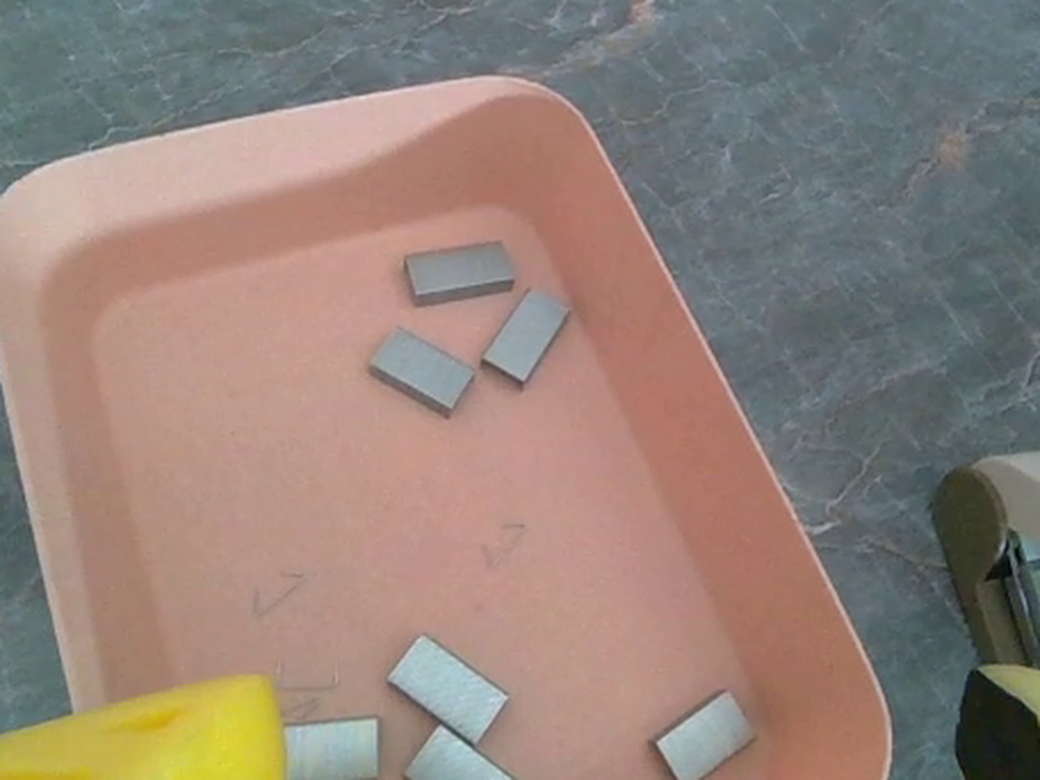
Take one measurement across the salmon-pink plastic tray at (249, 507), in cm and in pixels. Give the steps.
Physical size ≈ 13.1 cm
Opposite edges: (55, 616), (763, 456)
Apparent size = √((763 - 55)² + (616 - 456)²) = 726 px
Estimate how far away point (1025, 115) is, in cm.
31.4
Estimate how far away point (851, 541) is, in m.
0.231
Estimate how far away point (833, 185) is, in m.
0.282
